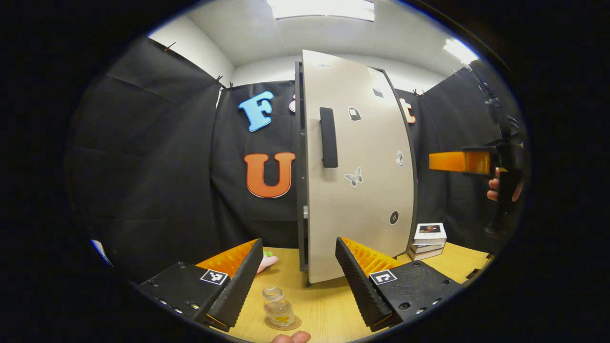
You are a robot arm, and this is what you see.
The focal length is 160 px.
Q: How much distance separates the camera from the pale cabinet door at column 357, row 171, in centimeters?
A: 34.7
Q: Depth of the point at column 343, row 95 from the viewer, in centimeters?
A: 36.3
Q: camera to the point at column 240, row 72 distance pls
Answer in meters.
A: 1.441
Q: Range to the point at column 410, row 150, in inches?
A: 16.1
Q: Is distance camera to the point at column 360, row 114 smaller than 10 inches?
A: No
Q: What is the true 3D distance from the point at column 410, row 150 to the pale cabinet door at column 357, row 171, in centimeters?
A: 24.7
